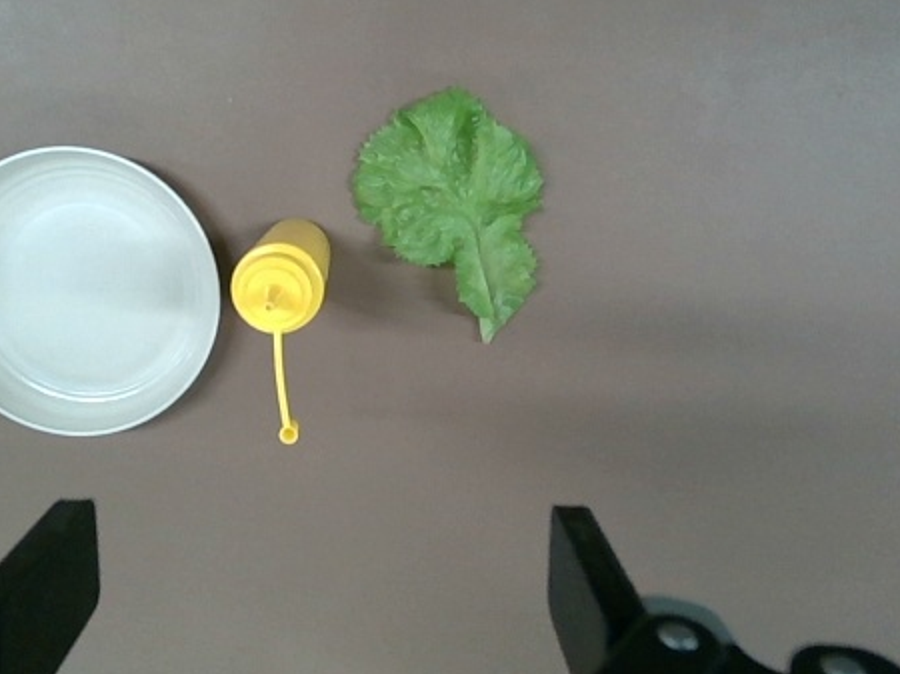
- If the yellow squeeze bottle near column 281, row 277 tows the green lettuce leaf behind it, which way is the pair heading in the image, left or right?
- Left.
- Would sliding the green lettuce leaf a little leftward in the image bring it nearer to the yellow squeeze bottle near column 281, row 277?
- Yes.
